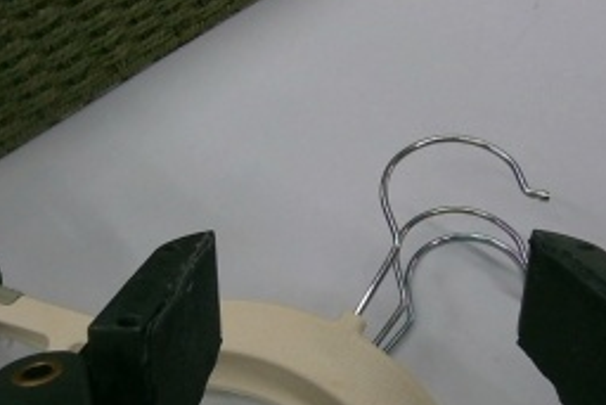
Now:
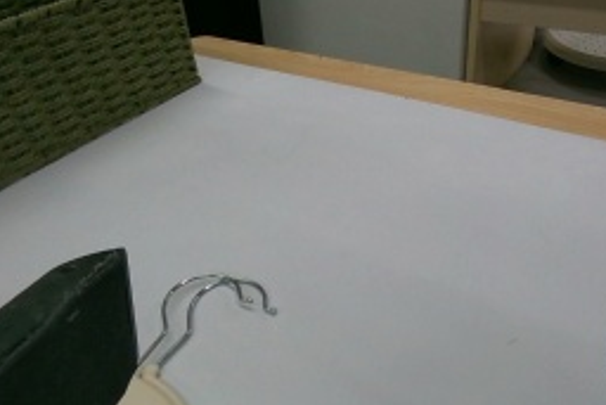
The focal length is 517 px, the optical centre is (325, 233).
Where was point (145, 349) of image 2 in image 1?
[346, 337]
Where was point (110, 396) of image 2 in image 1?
on the gripper
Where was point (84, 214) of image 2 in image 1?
[234, 116]
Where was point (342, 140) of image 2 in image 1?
[599, 16]
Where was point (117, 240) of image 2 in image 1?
[282, 157]
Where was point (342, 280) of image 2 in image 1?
out of view
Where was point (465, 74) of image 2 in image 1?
out of view
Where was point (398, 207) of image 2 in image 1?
out of view
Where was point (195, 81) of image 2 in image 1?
out of view
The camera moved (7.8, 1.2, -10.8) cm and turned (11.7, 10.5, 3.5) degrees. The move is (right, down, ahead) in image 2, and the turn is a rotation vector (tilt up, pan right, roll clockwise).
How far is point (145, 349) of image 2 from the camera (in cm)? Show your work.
In image 1: (346, 337)
Lens distortion: small
Without the rotation = (346, 337) rotated by (-11.7, -10.5, -3.5) degrees = (259, 456)
Parallax in x = 259 - 145 = 114 px
Pixels from centre = 259 - 325 = -66 px
Depth = (focal length * move right - pixels from centre * move ahead) / parallax = (517 * 7.8 - (-66) * (-10.8)) / 114 = (4032.6 - 712.8) / 114 = 3319.8 / 114 = 29.1 cm
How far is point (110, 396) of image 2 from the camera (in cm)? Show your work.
In image 1: it moves with the camera, so can't triangulate
Depth ~ 8.3 cm
